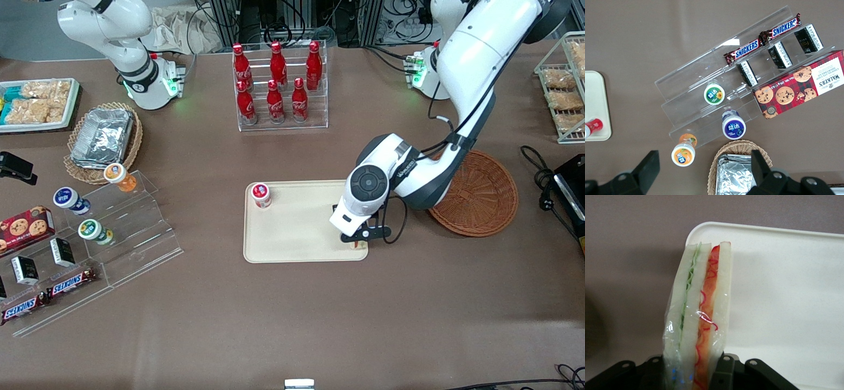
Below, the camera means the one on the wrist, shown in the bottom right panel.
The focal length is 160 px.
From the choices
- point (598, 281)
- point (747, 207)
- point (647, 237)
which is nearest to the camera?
point (747, 207)

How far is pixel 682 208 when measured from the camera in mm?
210

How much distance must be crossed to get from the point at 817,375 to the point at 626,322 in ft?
1.12

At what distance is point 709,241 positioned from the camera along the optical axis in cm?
21.7

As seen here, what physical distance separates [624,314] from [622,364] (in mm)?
183

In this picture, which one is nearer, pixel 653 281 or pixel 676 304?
pixel 676 304

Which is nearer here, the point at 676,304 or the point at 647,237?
the point at 676,304

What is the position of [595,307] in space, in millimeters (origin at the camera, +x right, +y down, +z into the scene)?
(-203, 26, 269)

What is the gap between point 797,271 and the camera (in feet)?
0.72

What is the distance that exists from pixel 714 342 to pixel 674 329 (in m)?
0.03

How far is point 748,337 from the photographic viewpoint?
25.6 cm

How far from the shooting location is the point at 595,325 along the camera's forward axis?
28.0 centimetres

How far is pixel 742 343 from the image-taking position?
0.26m

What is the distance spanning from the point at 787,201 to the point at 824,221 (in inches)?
2.11

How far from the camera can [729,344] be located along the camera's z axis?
0.26 metres

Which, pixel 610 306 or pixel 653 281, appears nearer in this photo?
pixel 653 281

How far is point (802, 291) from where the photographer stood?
0.23m

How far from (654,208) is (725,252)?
129 mm

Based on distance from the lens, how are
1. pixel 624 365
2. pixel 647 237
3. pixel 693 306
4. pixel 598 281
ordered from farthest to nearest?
pixel 598 281 > pixel 647 237 > pixel 693 306 > pixel 624 365

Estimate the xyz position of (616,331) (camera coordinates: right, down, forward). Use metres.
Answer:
(-0.174, 0.070, 0.280)

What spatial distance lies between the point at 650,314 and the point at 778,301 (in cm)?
20.5

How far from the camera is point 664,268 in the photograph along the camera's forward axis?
23.7 centimetres

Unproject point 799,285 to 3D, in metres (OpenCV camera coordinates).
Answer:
(0.122, -0.009, 0.224)
